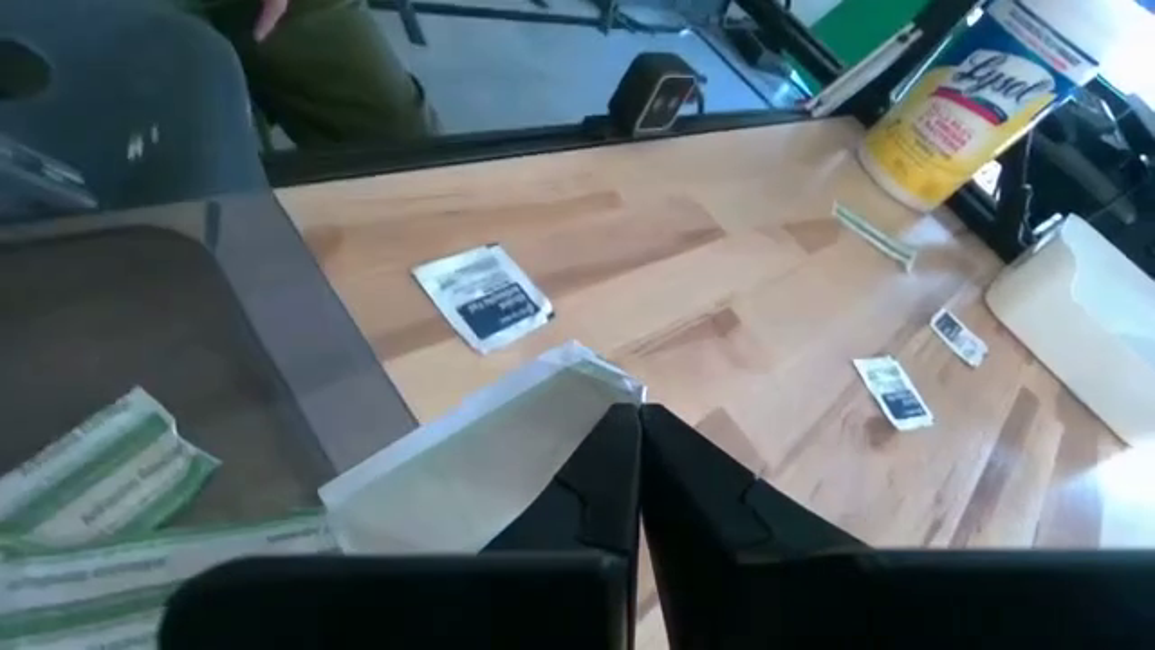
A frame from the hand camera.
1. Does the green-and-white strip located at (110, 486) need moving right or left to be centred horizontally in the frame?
Right
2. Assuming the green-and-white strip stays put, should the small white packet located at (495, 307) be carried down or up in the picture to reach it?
Down
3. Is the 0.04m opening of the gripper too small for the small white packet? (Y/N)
Y
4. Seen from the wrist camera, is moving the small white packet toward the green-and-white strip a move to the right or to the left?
Left
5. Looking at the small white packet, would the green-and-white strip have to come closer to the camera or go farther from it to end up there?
Farther
